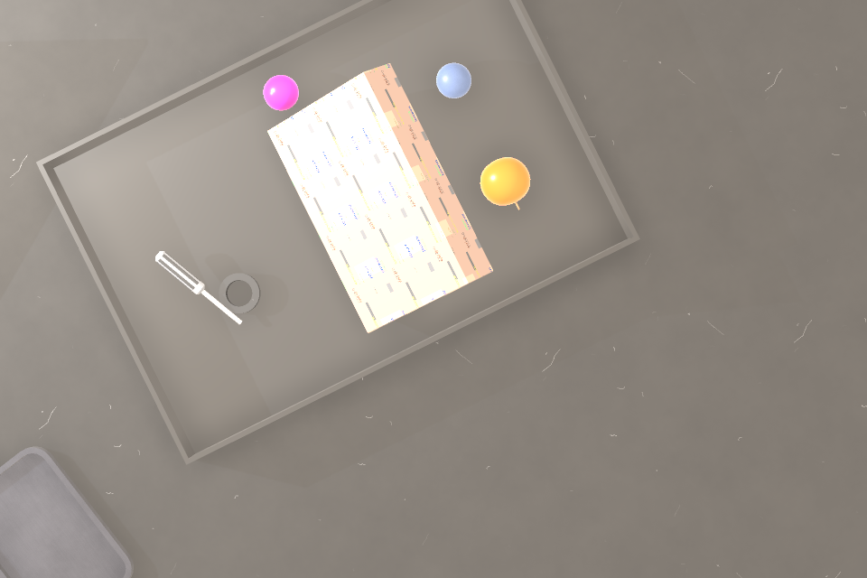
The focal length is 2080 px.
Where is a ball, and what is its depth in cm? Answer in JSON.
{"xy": [281, 92], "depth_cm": 249.8}
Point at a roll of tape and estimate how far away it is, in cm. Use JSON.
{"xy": [226, 286], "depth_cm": 252.0}
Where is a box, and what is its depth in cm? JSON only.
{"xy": [379, 198], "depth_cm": 243.0}
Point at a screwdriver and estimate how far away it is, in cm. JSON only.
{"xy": [189, 280], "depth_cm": 250.0}
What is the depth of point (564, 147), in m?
2.541
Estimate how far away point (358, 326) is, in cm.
254.0
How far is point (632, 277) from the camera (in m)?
2.544
